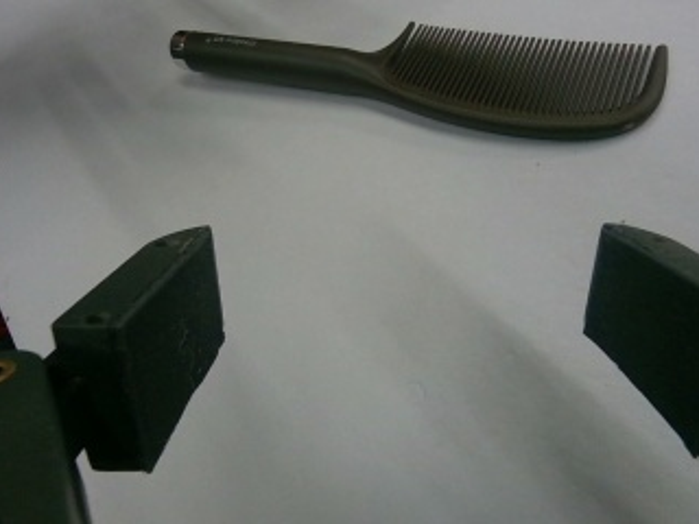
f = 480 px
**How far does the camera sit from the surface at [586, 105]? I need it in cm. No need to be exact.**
16

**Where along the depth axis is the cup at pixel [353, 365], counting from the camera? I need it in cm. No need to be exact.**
can't see any cup

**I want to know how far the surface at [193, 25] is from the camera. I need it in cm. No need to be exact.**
28

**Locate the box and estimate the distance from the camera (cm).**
no box visible

